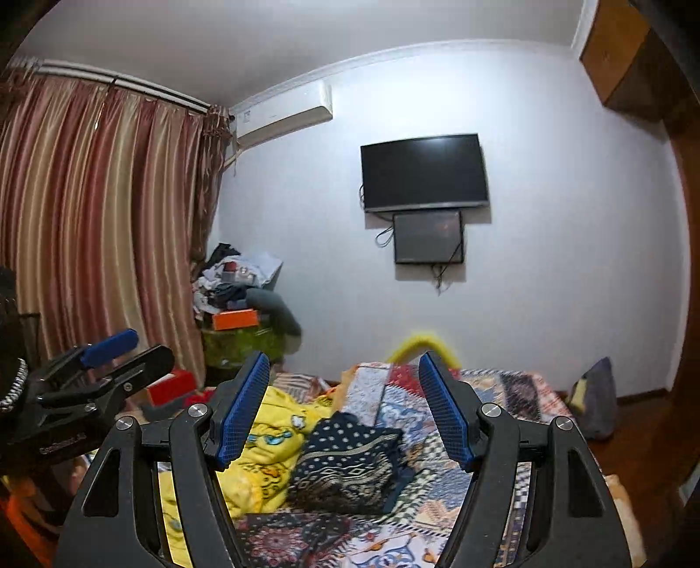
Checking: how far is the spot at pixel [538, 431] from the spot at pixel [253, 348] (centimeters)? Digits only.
163.3
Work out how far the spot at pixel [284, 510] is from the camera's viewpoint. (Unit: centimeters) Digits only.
39.9
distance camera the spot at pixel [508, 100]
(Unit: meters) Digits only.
1.097
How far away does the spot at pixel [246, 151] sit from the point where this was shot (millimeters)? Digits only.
1905
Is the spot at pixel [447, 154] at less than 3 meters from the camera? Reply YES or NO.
YES.
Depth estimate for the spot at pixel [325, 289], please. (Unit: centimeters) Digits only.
171.8
